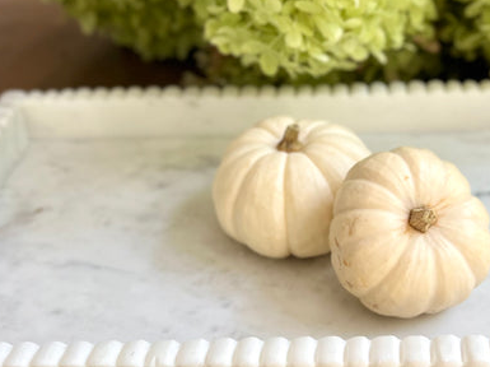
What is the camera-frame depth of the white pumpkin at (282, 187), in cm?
64.9
